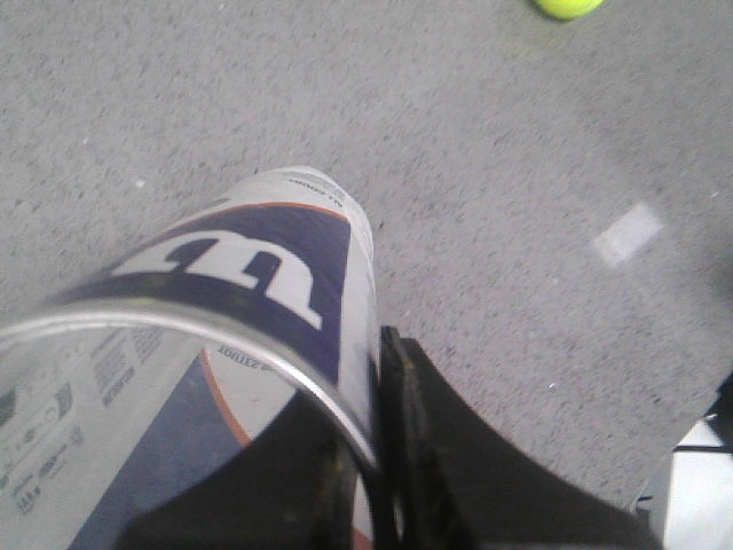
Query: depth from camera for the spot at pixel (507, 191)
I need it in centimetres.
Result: Around 41.1 cm.
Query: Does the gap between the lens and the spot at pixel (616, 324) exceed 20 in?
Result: No.
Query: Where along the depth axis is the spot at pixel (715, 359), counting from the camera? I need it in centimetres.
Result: Around 42.3 cm.
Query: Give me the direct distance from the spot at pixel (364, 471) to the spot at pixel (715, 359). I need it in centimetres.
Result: Around 42.7 cm.
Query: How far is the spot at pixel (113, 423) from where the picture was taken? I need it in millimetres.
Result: Around 142 mm.
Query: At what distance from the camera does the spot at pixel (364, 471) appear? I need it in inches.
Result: Around 3.4 in.
